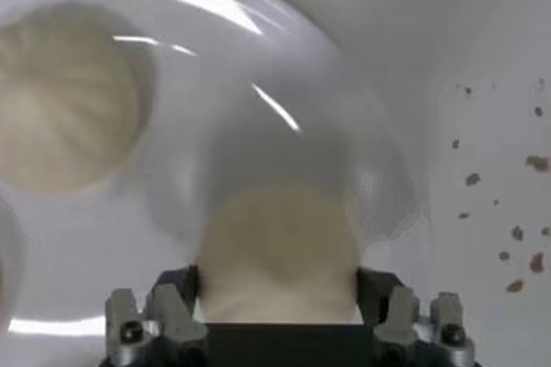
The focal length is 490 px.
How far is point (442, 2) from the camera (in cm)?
27.5
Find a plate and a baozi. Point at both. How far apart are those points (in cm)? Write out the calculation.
Plate: pixel (265, 114), depth ≈ 25.4 cm
Baozi: pixel (48, 85), depth ≈ 20.5 cm
Difference across the image ≈ 9.3 cm
Depth difference = 25.4 - 20.5 = 4.9 cm
Total distance = sqrt(difference across the image^2 + depth difference^2) = sqrt(9.3^2 + 4.9^2) = 10.5 cm
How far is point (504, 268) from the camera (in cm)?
27.1
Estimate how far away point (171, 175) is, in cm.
25.0
